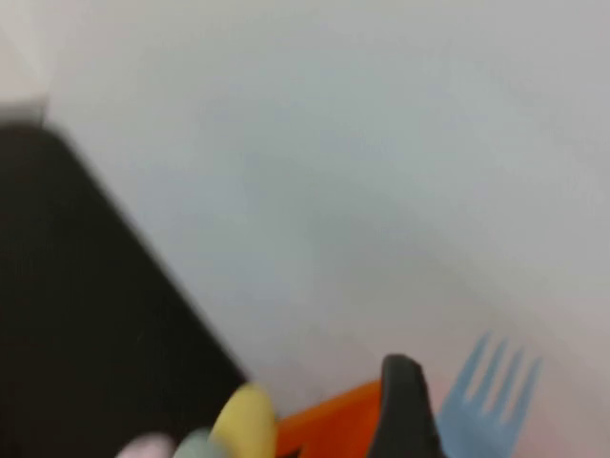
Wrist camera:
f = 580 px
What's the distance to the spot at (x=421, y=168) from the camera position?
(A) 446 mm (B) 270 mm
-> B
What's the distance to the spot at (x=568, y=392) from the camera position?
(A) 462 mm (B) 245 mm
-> B
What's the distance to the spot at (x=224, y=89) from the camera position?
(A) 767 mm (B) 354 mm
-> B
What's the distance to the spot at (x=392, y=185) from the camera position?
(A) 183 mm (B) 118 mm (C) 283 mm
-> C
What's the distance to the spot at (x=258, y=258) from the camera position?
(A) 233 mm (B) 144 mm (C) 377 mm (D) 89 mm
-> C
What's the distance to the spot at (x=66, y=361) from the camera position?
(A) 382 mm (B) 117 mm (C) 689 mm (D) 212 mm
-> A
